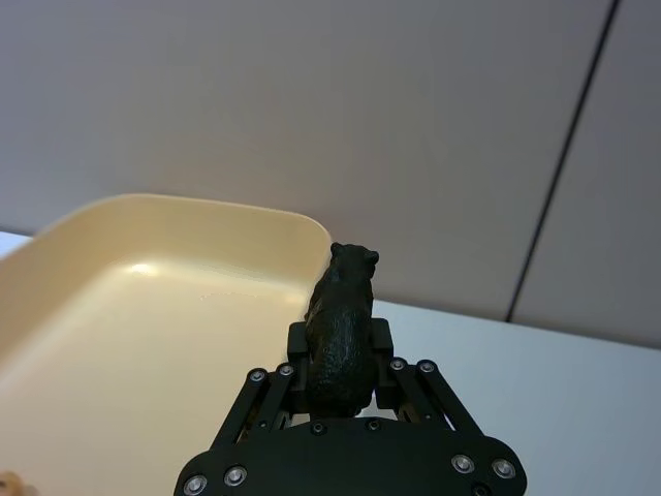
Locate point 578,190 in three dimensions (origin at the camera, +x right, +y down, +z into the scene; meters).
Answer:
(0.186, -0.043, 0.304)

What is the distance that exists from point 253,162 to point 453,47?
186 mm

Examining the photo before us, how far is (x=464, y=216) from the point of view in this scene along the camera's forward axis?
1.117 feet

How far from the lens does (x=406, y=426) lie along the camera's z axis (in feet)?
0.372

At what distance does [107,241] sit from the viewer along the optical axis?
0.407 meters

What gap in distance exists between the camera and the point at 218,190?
0.388 metres

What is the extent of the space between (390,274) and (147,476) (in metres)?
0.254

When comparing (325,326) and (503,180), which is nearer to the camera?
(325,326)

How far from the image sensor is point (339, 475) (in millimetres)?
100

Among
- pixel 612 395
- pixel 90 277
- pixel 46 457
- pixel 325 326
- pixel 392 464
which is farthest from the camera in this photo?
pixel 90 277

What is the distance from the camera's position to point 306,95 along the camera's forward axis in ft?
1.033

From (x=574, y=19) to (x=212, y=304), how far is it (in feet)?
1.175

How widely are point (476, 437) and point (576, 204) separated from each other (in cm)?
26.4

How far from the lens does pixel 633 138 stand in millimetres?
275

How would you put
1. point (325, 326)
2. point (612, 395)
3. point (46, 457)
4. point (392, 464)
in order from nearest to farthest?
point (392, 464)
point (325, 326)
point (46, 457)
point (612, 395)

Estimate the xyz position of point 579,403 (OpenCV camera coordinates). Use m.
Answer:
(0.191, 0.120, 0.310)

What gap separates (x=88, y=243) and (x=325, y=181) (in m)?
0.240

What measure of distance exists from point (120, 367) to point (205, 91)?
0.779ft

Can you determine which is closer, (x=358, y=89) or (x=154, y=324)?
(x=358, y=89)

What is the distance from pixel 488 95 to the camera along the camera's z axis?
0.930 ft

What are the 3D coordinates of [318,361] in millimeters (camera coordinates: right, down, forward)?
(-5, 42, 149)

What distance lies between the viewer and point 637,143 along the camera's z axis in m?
0.276

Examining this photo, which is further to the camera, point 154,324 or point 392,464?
point 154,324
